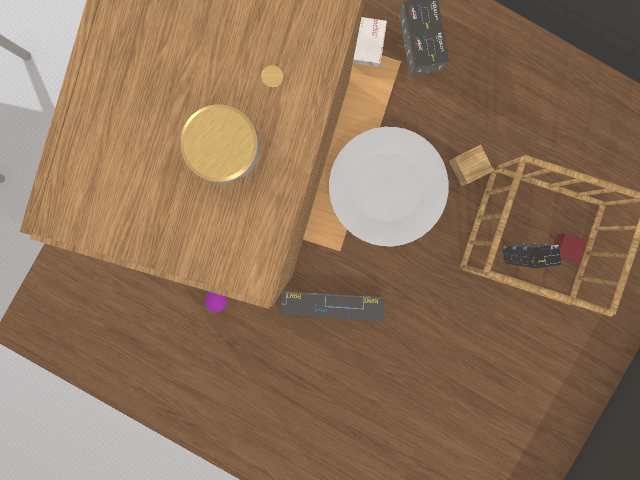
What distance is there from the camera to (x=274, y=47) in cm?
77.4

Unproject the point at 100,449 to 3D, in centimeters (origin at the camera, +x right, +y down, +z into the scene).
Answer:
(-66.9, 63.9, 206.2)

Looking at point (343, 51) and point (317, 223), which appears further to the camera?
point (317, 223)

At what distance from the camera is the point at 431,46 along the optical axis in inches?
49.54

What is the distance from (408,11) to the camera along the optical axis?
1.258m

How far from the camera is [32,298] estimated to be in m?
1.338

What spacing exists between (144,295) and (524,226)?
2.505ft

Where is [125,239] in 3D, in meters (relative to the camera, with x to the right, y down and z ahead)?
(-0.223, -0.001, 0.776)

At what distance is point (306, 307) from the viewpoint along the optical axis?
1299mm

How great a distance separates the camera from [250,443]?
1341 mm

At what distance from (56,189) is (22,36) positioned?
1.517 meters

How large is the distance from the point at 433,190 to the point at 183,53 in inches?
26.65

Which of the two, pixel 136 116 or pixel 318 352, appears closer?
pixel 136 116

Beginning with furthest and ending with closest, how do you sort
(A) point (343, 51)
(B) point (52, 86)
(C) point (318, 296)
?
(B) point (52, 86) > (C) point (318, 296) > (A) point (343, 51)

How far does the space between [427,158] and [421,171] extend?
2.8 cm

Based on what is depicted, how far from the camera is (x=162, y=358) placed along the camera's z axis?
1.339 m

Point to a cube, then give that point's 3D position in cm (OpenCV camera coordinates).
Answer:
(471,165), at (28.7, -14.1, 128.0)

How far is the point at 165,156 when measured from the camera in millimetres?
775
